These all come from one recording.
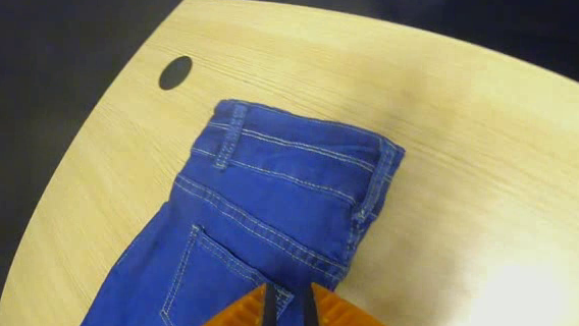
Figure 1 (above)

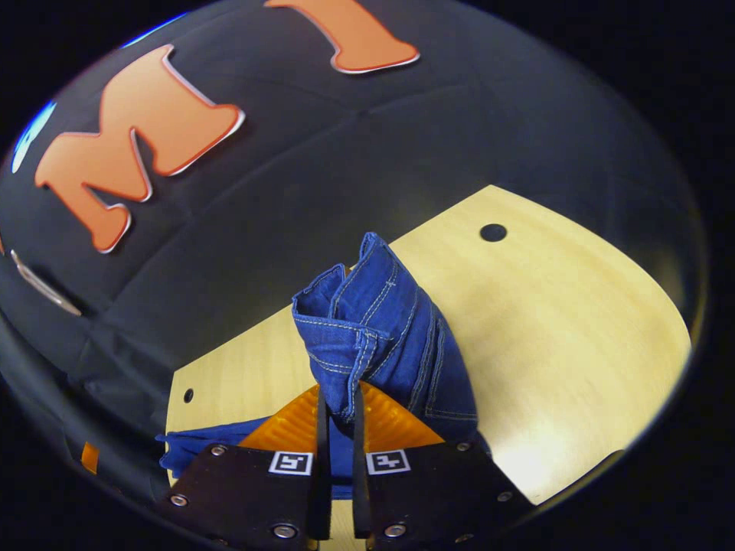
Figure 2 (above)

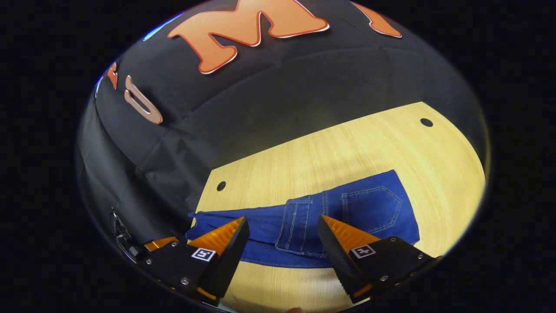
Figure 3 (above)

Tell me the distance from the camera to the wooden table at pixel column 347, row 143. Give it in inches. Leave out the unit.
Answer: 15.7
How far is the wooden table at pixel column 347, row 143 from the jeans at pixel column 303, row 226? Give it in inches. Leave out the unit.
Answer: 12.3
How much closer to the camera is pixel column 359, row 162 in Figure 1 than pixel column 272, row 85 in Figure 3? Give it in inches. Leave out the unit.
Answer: 4.1
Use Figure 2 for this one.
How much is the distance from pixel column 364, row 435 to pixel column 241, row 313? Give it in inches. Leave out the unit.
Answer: 19.7
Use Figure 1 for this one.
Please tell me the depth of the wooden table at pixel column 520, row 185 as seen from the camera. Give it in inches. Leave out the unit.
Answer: 7.0
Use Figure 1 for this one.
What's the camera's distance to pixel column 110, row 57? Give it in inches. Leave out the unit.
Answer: 16.3
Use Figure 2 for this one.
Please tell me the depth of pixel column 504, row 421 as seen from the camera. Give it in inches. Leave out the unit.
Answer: 7.9
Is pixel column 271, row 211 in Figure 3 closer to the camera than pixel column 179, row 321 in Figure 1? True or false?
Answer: false
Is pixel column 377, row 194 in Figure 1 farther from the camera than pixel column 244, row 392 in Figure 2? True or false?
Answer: false
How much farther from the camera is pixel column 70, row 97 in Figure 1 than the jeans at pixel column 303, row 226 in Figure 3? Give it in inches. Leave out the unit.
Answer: 6.2
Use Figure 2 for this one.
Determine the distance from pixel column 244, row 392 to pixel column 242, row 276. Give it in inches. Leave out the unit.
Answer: 10.9
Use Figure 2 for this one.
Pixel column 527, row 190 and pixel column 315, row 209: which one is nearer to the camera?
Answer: pixel column 315, row 209
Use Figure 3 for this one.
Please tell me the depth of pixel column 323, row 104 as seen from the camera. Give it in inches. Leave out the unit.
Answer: 14.9
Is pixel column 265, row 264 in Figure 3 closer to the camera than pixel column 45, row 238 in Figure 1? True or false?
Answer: true
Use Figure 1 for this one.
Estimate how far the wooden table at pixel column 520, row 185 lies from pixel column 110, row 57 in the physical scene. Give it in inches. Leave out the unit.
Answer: 20.6
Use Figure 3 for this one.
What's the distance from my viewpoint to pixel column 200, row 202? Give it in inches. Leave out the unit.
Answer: 21.6
